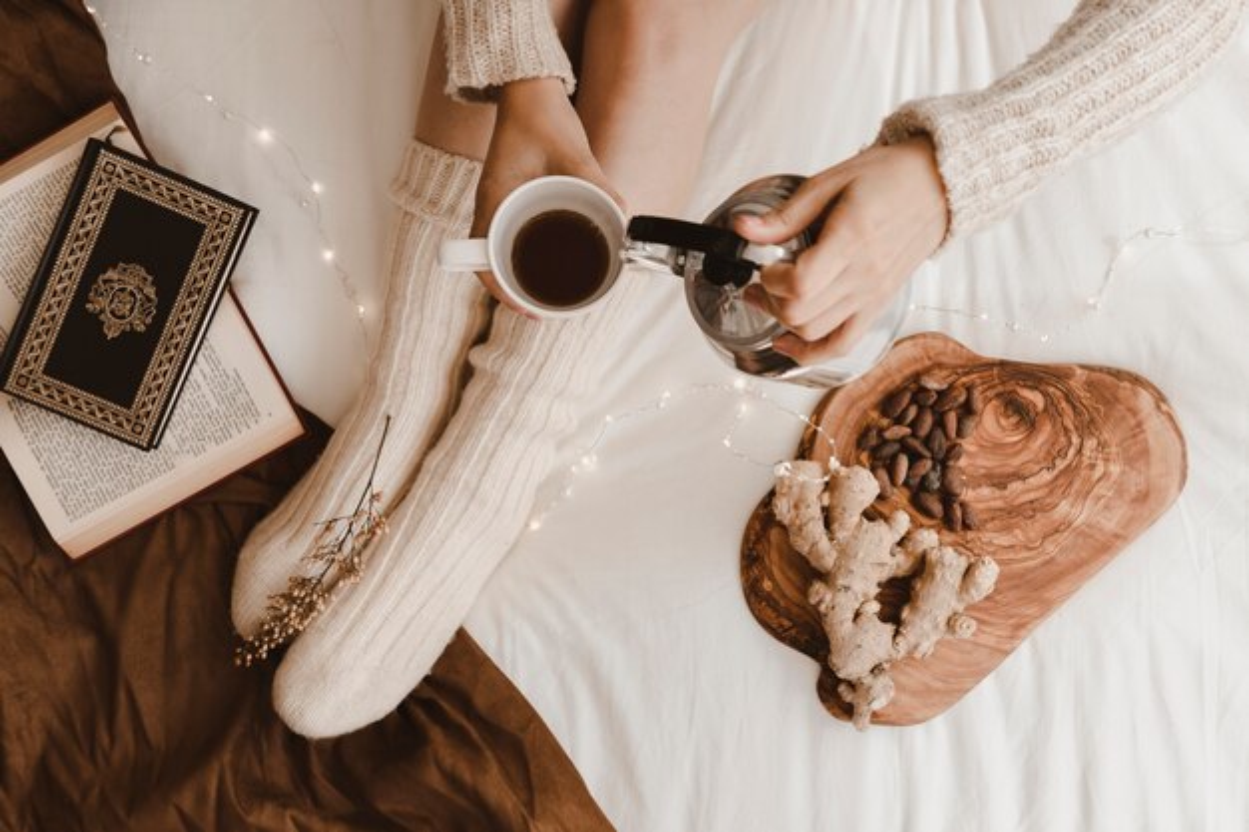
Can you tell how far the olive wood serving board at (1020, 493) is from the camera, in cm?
Approximately 99.5 centimetres.
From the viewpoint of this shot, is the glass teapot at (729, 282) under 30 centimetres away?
nope
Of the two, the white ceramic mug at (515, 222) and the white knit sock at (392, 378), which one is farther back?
The white knit sock.
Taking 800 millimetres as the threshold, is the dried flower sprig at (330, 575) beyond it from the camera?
yep
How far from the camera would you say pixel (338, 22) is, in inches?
It's 41.9 inches away.
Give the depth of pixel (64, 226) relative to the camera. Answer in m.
I'd estimate 0.997 metres.
